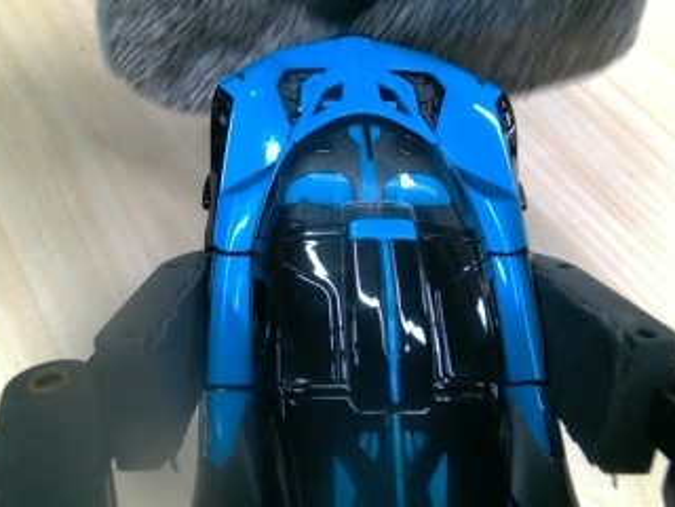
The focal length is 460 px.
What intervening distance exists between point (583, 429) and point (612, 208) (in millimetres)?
153

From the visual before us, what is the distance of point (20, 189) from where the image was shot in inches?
7.36

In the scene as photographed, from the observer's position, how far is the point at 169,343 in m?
0.065

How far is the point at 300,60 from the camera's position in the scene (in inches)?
3.79

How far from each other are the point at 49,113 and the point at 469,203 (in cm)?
20.4

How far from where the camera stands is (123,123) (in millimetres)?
202

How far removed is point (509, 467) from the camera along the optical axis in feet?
0.238

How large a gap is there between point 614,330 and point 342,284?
40 millimetres

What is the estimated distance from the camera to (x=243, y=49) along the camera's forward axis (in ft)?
0.433

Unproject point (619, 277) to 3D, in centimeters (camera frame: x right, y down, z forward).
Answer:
(10.8, 0.9, 17.9)

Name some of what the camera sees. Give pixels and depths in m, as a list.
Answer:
- cloth (475,39): 0.116 m
- car (380,263): 0.077 m

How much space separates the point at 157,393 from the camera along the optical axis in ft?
0.204

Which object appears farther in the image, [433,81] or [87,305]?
[87,305]

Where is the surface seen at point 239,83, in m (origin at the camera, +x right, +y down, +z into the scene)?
(-0.020, -0.034, 0.092)

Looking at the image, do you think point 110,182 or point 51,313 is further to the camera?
point 110,182

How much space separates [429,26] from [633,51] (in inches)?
6.89

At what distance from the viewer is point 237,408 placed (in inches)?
2.85

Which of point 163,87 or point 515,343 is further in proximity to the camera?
point 163,87
